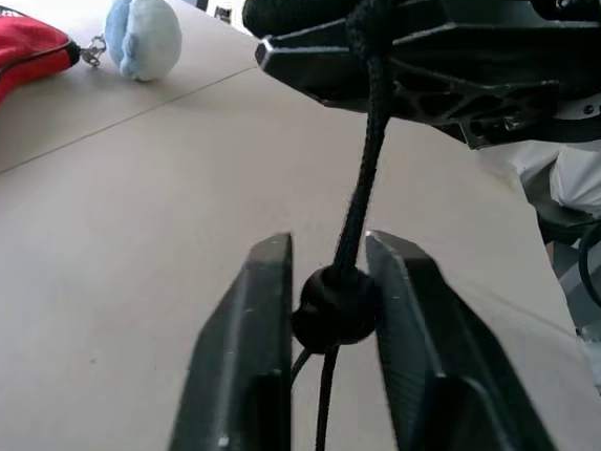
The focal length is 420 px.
the spot at pixel <195, 97> depth from viewpoint:
38.4 cm.
estimated 3D distance, the spot at pixel <91, 272> to the spot at pixel <1, 441>:
8.0 cm.
camera-to-spot at pixel <1, 441> distance:
13.1 cm.
farther one between the spot at pixel <48, 392> and the spot at pixel <45, 274>:
The spot at pixel <45, 274>.
